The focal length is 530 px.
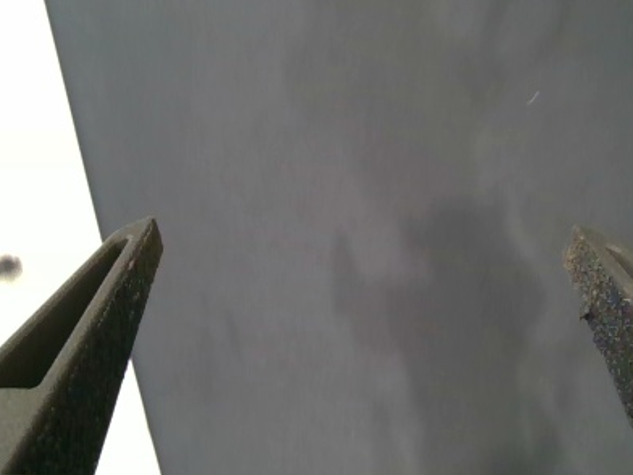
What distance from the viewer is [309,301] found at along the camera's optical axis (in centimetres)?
36.3

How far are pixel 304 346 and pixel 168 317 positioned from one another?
10.6cm

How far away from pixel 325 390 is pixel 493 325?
4.84 inches

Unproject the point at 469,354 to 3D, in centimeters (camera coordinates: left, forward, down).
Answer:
(-10.0, 34.0, 7.7)

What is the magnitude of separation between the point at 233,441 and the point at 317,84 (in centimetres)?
26.3

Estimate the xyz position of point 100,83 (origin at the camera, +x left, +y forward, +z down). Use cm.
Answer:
(15.7, 38.4, -11.2)

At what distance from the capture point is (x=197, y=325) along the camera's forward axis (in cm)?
38.5

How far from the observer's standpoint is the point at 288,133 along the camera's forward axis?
0.355 m

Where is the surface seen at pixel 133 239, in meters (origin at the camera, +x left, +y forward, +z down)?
(0.039, 0.111, 0.001)

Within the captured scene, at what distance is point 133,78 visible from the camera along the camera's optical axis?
37.8cm

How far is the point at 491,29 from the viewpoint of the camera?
31.8cm

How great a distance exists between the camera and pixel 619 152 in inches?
12.08

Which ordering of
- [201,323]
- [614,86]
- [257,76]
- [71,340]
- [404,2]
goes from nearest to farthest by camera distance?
[71,340] → [614,86] → [404,2] → [257,76] → [201,323]

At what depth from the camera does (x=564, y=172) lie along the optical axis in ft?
1.034

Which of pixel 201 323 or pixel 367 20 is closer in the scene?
pixel 367 20

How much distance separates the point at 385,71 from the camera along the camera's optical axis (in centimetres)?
33.6

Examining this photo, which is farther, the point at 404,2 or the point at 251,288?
the point at 251,288

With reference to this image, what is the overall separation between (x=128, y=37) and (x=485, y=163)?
0.262 meters

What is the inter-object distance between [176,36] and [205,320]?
0.662ft

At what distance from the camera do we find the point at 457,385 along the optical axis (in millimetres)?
344

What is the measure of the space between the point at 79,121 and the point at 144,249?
324mm

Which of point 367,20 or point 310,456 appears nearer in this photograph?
point 367,20

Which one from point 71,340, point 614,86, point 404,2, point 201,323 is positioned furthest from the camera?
point 201,323
